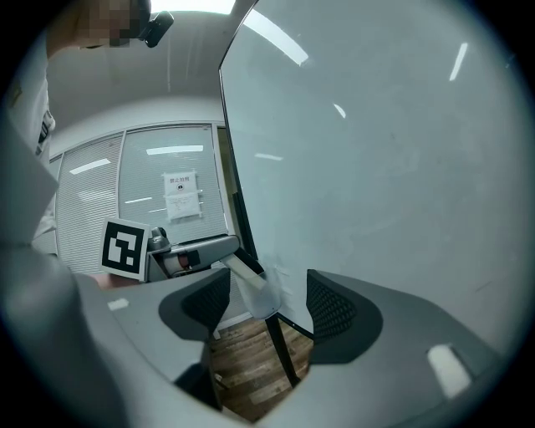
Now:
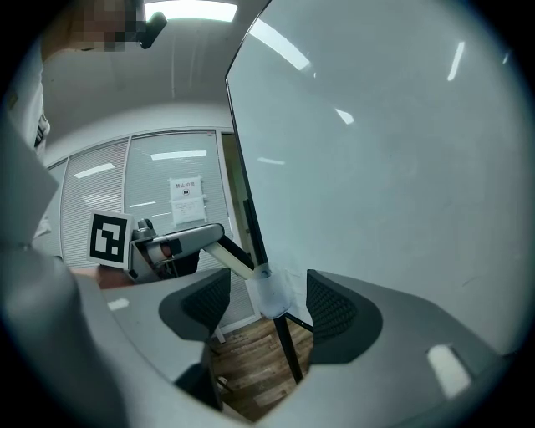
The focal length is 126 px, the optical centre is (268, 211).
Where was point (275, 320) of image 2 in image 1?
[266, 320]
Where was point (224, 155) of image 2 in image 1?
[220, 150]
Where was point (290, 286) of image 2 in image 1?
[280, 285]
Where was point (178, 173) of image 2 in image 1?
[173, 168]
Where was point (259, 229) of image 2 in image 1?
[248, 223]
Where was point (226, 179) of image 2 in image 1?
[222, 174]
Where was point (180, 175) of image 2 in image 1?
[175, 170]
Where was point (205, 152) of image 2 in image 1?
[200, 147]
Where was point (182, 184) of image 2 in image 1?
[177, 179]
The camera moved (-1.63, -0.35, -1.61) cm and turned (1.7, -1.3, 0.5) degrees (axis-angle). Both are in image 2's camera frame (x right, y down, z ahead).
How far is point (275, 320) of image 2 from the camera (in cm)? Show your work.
Match in image 1: (266, 320)
Lens distortion: too large to triangulate
Depth ≈ 30.1 cm
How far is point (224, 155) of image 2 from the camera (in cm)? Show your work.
Match in image 1: (220, 150)
Lens distortion: too large to triangulate
Depth ≈ 141.6 cm
